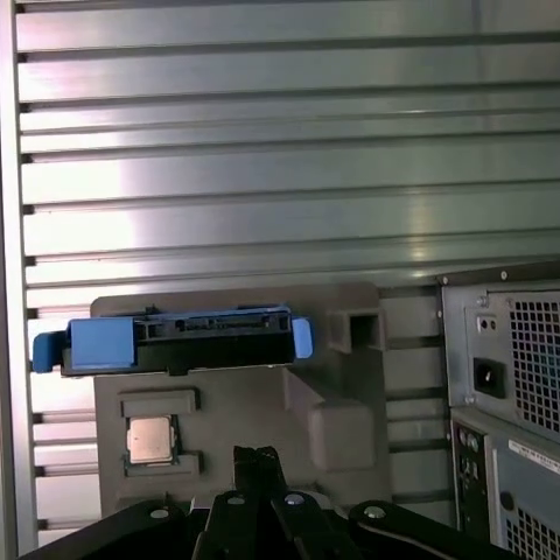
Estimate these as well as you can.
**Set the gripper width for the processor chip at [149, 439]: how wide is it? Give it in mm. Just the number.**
34

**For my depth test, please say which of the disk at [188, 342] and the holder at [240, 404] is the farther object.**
holder

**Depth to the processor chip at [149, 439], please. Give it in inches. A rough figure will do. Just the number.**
13

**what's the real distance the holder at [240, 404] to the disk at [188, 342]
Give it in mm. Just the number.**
161

